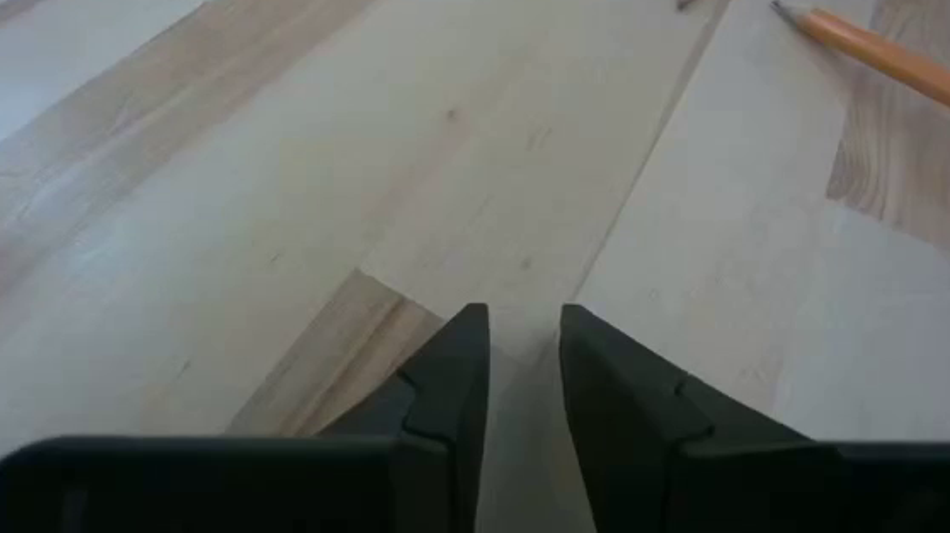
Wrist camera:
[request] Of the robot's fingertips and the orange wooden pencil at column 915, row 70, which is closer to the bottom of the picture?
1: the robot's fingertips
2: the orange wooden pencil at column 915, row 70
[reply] 1
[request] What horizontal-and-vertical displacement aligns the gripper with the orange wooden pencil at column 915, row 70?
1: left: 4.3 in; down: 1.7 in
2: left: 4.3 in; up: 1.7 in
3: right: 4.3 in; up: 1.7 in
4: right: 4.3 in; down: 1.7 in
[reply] 3
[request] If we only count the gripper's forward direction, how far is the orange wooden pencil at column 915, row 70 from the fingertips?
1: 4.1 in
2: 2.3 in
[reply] 2
